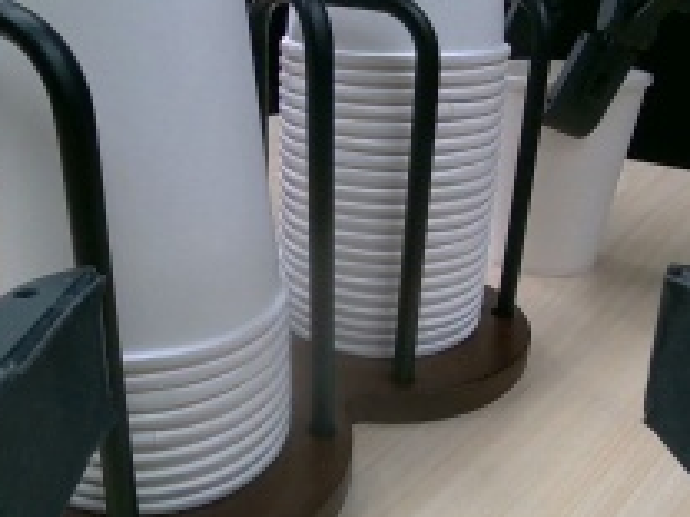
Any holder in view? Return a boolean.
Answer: True
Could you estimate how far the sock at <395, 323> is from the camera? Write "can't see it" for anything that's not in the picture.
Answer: can't see it
